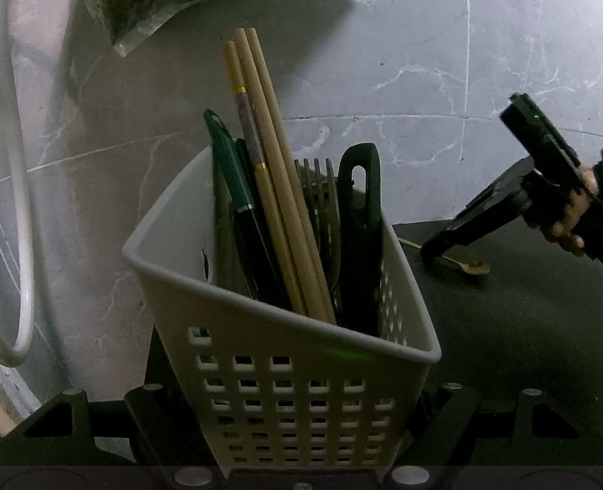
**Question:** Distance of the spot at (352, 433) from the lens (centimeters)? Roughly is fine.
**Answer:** ~10cm

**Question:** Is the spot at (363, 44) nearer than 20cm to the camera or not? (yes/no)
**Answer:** No

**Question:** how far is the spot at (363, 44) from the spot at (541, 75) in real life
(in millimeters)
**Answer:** ~264mm

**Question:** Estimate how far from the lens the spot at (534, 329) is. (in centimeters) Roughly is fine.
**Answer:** ~28cm

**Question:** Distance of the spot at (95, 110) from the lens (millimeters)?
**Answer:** ~327mm

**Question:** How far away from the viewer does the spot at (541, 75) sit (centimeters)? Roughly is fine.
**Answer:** ~39cm

